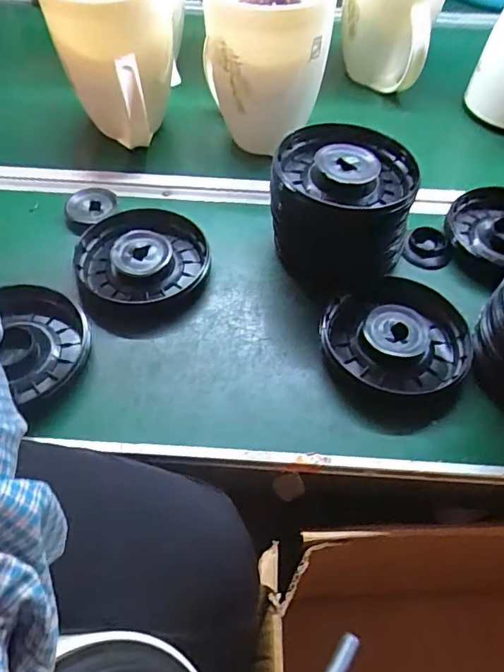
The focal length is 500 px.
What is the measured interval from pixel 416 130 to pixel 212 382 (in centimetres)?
50.4

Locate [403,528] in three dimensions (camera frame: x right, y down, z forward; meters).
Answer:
(0.133, 0.169, 0.438)

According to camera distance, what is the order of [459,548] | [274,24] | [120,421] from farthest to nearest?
[459,548]
[274,24]
[120,421]

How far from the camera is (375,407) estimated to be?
450mm

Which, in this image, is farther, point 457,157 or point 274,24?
point 457,157

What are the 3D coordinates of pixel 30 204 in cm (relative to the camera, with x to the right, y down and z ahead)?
(-26.9, -16.0, 60.5)

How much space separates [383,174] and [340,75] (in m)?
0.383

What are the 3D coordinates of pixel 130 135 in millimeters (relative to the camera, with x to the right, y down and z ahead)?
(-149, -247, 615)

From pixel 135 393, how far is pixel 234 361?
0.325 ft

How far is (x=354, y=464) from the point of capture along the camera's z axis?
0.424 meters

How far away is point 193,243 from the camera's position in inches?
21.62

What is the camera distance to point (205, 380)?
47.5 cm

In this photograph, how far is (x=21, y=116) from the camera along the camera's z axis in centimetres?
75.4

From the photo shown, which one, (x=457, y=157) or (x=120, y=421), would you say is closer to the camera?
(x=120, y=421)

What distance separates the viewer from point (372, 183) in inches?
18.72

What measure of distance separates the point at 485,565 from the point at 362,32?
77.8 cm

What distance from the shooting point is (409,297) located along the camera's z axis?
0.499 m

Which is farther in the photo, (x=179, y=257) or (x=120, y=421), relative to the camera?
(x=179, y=257)

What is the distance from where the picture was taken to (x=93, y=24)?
0.500 m

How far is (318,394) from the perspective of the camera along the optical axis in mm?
465

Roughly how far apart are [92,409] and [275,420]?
0.165m

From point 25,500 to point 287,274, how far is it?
39.3 cm

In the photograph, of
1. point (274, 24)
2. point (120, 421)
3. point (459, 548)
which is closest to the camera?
point (120, 421)
